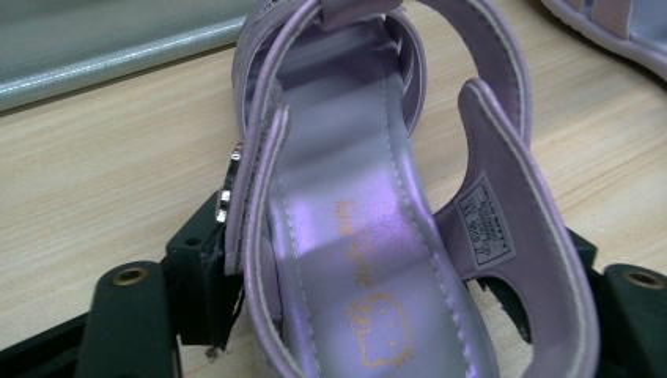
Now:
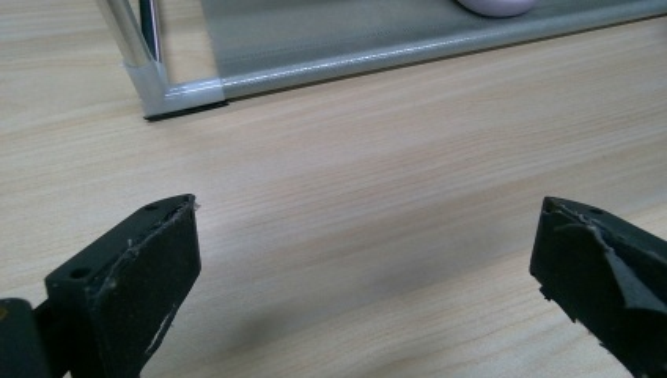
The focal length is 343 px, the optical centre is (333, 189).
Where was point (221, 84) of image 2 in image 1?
out of view
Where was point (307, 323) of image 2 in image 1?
out of view
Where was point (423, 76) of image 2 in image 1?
[211, 67]
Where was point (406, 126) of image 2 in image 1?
[174, 127]
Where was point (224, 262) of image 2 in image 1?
out of view
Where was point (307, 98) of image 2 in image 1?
[65, 111]
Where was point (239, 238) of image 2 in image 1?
out of view
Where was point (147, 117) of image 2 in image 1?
out of view
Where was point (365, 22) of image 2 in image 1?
[155, 17]
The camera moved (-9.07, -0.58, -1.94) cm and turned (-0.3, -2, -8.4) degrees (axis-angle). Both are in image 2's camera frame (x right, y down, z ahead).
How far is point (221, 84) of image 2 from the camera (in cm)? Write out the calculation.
Match in image 1: out of view, so can't triangulate
Estimated depth ≈ 15.6 cm
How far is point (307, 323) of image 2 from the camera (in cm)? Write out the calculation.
Match in image 1: out of view, so can't triangulate
Estimated depth ≈ 11.4 cm
